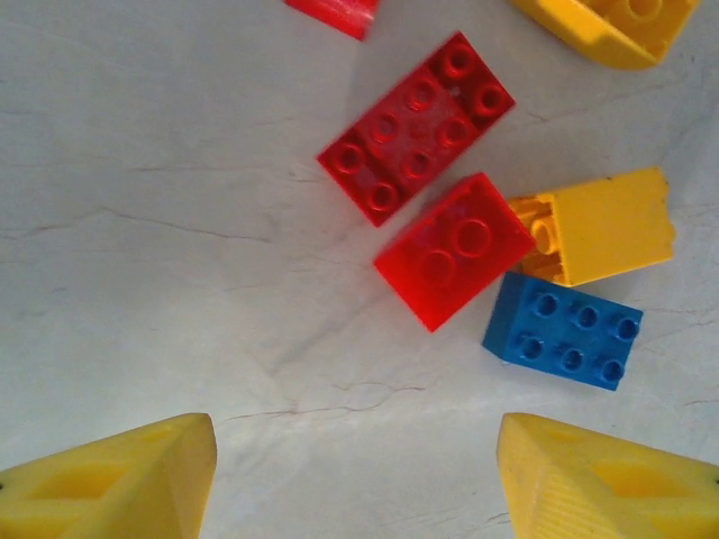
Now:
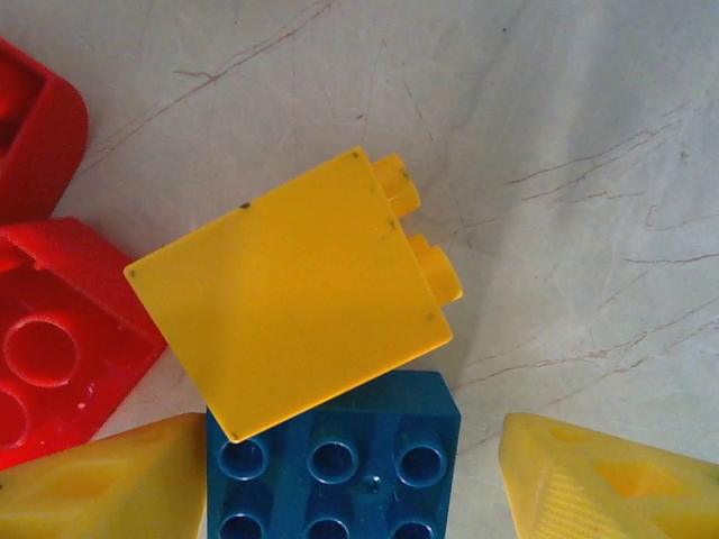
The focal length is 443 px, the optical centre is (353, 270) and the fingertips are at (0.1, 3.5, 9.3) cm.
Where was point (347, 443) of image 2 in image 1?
[596, 310]
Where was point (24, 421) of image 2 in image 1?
[450, 272]
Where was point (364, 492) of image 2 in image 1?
[591, 342]
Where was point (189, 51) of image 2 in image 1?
[535, 104]
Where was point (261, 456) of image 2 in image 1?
[555, 307]
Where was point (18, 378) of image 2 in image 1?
[456, 249]
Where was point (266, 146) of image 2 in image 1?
[557, 159]
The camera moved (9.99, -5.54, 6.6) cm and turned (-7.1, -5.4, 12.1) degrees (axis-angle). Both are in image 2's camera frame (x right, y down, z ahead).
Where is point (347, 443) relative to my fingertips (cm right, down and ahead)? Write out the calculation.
Same point in image 1: (596, 310)
Lens distortion: small
Without the rotation = (596, 310) rotated by (7.1, 5.4, -12.1) degrees = (652, 196)
Parallax in x = 652 − 347 = 305 px
Pixels from centre = 652 − 353 = 299 px
Depth = (focal length × move right − pixels from centre × move ahead) / parallax = (443 × 9.99 − 299 × 6.6) / 305 = (4425.57 − 1973.4) / 305 = 2452.17 / 305 = 8.0 cm
Right of the camera = (x − centre x) × depth / focal length = (347 − 353) × 8.0 / 443 = -0.1 cm
Down from the camera = (y − centre y) × depth / focal length = (443 − 270) × 8.0 / 443 = 3.1 cm
Offset = (right, down, depth) − fingertips = (-0.1, 3.1, 8.0) − (0.1, 3.5, 9.3) = (-0.2, -0.4, -1.3) cm
Would the fingertips close on that exact spot? yes
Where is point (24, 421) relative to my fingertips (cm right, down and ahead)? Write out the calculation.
Same point in image 1: (450, 272)
Lens distortion: small
Without the rotation = (450, 272) rotated by (7.1, 5.4, -12.1) degrees = (488, 191)
Parallax in x = 488 − 24 = 464 px
Pixels from centre = 488 − 353 = 135 px
Depth = (focal length × move right − pixels from centre × move ahead) / parallax = (443 × 9.99 − 135 × 6.6) / 464 = (4425.57 − 891) / 464 = 3534.57 / 464 = 7.6 cm
Right of the camera = (x − centre x) × depth / focal length = (24 − 353) × 7.6 / 443 = -5.6 cm
Down from the camera = (y − centre y) × depth / focal length = (421 − 270) × 7.6 / 443 = 2.6 cm
Offset = (right, down, depth) − fingertips = (-5.6, 2.6, 7.6) − (0.1, 3.5, 9.3) = (-5.7, -0.9, -1.7) cm
Would the fingertips close on that exact spot? no
